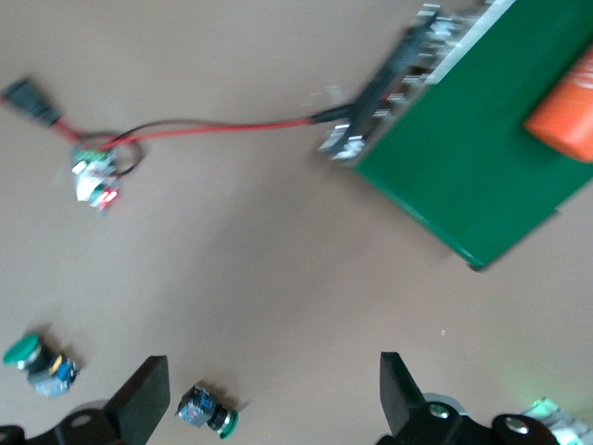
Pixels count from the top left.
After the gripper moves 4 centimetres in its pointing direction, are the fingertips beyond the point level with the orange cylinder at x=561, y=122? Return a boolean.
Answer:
false
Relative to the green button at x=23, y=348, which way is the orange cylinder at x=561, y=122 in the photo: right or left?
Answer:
right
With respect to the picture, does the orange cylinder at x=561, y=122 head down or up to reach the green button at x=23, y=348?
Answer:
down
